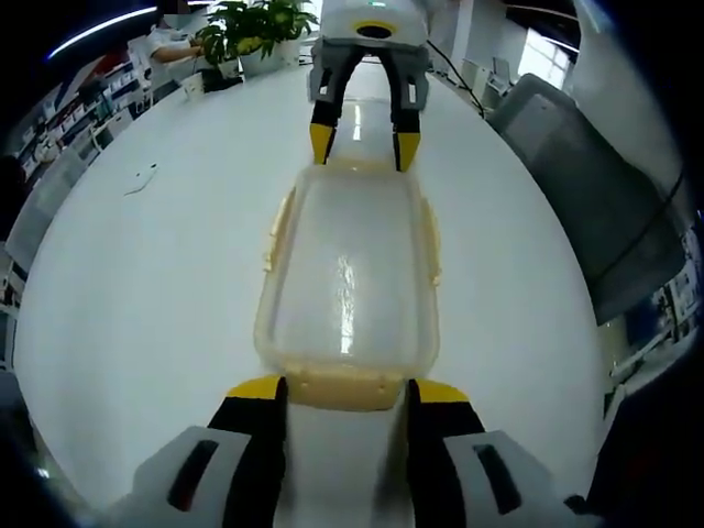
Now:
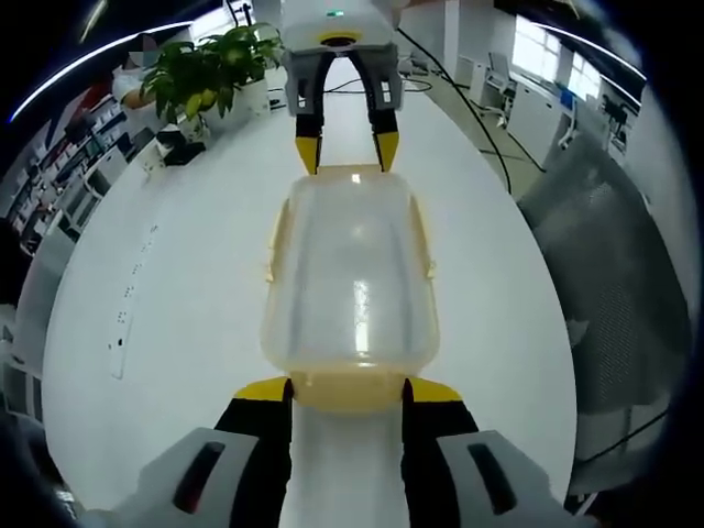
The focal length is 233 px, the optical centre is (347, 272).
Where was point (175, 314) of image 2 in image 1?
[222, 136]
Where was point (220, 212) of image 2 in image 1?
[265, 99]
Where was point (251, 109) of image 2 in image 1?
[284, 59]
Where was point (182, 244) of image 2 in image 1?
[230, 113]
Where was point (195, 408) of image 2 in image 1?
[224, 174]
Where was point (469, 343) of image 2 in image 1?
[449, 150]
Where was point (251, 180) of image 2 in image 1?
[289, 88]
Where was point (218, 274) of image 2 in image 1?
[265, 117]
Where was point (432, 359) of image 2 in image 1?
[424, 147]
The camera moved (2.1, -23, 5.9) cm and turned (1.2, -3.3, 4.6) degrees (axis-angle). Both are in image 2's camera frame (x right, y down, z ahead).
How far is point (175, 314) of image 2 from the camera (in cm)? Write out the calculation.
Same point in image 1: (222, 136)
Lens distortion: too large to triangulate
Depth by eye ≈ 22.0 cm
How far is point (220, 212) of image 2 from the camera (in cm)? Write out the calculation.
Same point in image 1: (265, 99)
Lens distortion: too large to triangulate
Depth by eye ≈ 29.9 cm
